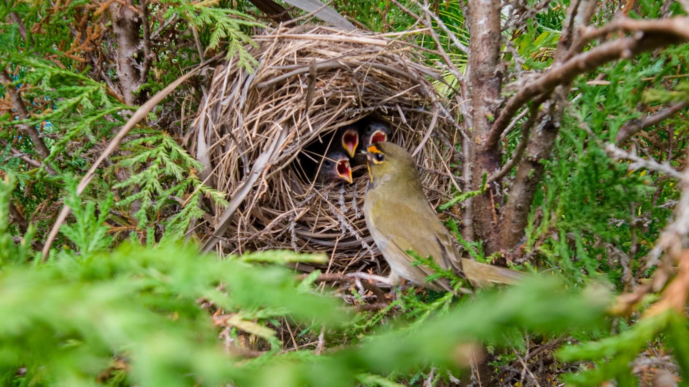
**Question:** the olive-green bird near (414,224), width
**Answer:** 3 centimeters.

**Question:** Estimate the camera's range to the olive-green bird near (414,224).
**Answer:** 26 centimeters.

